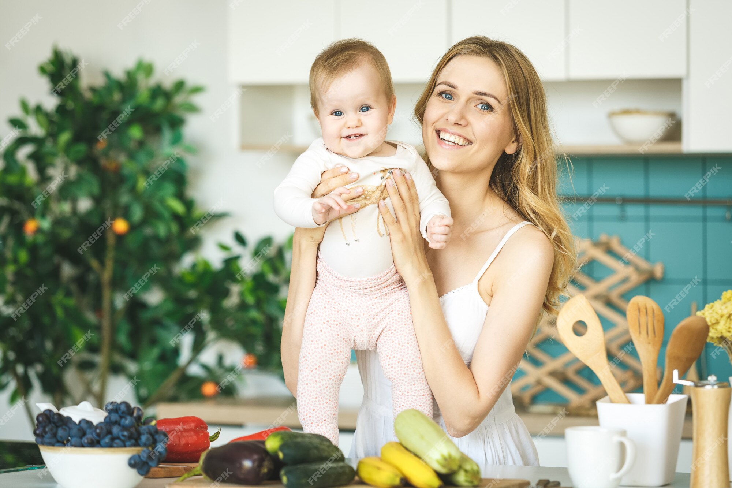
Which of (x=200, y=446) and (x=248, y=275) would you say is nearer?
(x=200, y=446)

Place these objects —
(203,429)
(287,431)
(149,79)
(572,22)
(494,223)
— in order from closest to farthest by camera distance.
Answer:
(287,431) → (203,429) → (494,223) → (572,22) → (149,79)

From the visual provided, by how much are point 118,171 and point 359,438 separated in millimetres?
1865

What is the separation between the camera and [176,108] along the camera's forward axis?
9.62 ft

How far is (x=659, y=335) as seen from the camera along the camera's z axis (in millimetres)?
1070

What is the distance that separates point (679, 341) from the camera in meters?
1.04

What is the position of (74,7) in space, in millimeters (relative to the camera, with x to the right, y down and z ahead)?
(-1165, -947, 3016)

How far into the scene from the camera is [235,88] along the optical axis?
9.46 feet

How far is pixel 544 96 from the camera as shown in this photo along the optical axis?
56.7 inches

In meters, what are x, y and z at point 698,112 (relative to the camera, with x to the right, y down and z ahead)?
(1.06, -0.42, 2.41)

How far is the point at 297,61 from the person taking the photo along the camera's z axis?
8.59ft

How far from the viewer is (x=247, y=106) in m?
2.72

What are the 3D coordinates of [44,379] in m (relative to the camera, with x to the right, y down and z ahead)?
(-1.20, 0.50, 2.81)

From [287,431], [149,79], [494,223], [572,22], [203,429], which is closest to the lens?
[287,431]

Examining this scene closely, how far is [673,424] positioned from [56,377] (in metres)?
2.42

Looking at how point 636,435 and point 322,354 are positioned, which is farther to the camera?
point 322,354

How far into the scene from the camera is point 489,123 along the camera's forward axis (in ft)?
4.41

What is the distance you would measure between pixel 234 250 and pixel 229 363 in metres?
0.44

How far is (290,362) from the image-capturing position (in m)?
1.42

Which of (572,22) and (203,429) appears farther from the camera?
(572,22)

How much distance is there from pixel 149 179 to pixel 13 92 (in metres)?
0.67

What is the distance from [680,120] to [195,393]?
1.99 metres

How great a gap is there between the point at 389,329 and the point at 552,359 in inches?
60.5
